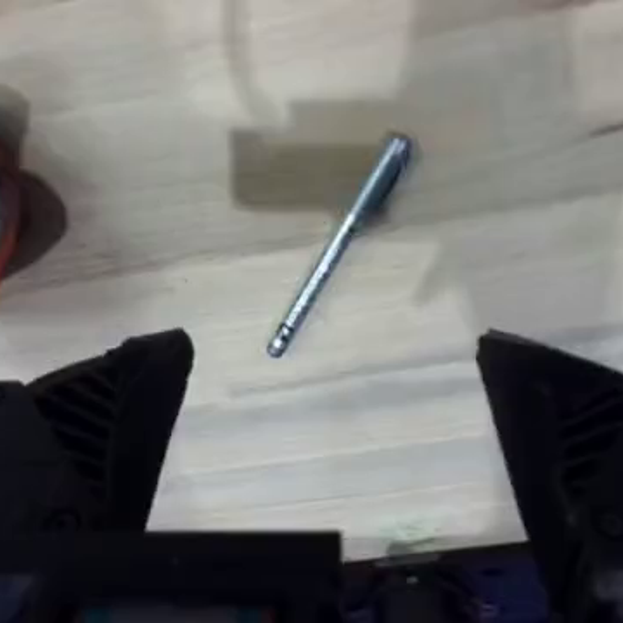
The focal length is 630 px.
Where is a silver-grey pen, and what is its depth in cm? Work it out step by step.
Position in the image: (338, 246)
Edge pixels: (276, 357), (407, 137)
Apparent span = √((407 − 276)² + (357 − 137)²) = 256 px
Physical span ≈ 14.1 cm
Depth = focal length × physical span ÷ apparent span = 630 × 14.1 ÷ 256 = 34.7 cm
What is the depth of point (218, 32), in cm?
28.8
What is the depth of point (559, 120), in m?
0.30
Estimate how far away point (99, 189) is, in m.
0.32
